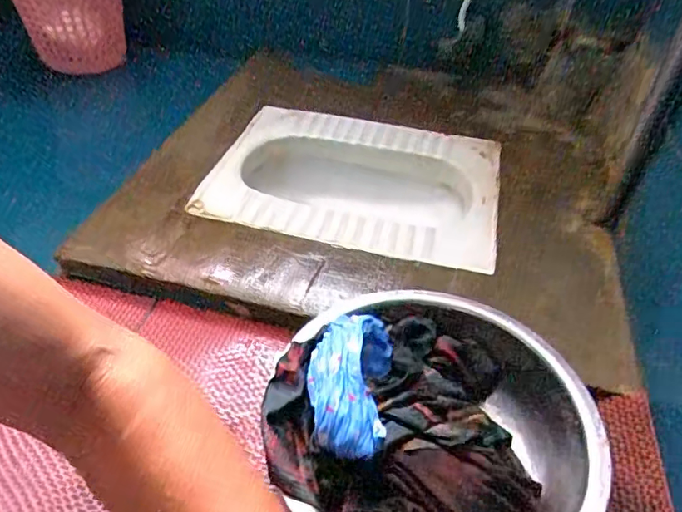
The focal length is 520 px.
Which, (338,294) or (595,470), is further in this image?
(338,294)

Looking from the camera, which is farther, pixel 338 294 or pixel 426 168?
pixel 426 168

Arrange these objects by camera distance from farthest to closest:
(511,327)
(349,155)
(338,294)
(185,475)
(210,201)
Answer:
1. (349,155)
2. (210,201)
3. (338,294)
4. (511,327)
5. (185,475)

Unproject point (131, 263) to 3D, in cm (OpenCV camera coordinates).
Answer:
(-31.7, 1.1, 78.9)

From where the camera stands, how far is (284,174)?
3.544 ft

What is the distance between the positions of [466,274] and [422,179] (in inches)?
12.31

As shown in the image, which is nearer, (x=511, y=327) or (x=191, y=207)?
(x=511, y=327)

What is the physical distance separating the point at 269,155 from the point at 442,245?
39.6 cm

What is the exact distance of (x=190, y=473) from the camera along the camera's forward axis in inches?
9.99

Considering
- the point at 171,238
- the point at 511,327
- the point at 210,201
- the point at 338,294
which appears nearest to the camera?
the point at 511,327

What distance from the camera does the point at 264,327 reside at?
718 mm

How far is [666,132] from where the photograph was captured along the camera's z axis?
666 mm

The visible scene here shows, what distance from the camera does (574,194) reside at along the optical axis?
2.697ft

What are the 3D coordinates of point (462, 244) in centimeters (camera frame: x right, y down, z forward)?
(23.4, -2.2, 100.9)

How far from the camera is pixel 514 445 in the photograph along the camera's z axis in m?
0.56

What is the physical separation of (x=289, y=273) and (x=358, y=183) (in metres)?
0.36

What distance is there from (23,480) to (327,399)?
335mm

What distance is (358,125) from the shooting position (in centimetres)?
107.1

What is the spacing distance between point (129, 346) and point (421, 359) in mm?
377

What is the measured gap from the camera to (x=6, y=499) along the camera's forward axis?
0.52 meters

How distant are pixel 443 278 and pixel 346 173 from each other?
14.94 inches

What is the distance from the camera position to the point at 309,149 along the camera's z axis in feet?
3.43

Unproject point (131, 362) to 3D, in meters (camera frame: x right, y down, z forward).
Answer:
(-0.111, 0.057, 0.277)
